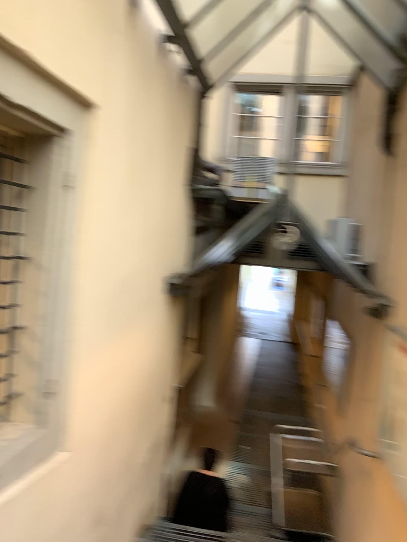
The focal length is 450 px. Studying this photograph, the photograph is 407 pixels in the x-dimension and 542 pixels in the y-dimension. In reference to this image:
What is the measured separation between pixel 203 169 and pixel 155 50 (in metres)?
1.36

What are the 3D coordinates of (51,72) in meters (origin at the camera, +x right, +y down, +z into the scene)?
(-0.61, -0.78, 1.79)

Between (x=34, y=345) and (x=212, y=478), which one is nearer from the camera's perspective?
(x=34, y=345)

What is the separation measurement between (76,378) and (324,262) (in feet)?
9.22

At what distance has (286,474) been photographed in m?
4.42

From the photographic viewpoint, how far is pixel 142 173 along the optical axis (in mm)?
3047

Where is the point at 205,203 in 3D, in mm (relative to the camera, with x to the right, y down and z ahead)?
(12, -654, 4473)

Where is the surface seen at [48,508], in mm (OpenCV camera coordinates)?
(-760, 1168, 2213)

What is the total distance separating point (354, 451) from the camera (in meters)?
3.47

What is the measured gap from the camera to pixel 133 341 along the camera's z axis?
10.7 feet

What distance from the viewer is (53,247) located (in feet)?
6.89

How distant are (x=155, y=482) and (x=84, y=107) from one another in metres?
3.24

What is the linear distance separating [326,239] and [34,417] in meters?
3.26

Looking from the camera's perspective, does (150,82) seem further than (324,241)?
No

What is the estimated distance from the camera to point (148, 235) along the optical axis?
333 centimetres

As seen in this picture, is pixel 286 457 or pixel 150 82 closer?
pixel 150 82

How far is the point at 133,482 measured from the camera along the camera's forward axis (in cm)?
356

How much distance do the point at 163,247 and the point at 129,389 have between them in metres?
1.17

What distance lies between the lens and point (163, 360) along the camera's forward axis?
4.08m

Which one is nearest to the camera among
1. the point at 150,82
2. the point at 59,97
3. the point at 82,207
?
the point at 59,97

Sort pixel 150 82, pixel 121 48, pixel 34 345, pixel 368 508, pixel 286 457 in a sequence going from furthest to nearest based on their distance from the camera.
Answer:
1. pixel 286 457
2. pixel 368 508
3. pixel 150 82
4. pixel 121 48
5. pixel 34 345

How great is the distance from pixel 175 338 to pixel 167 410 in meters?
0.69

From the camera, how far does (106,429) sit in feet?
9.45
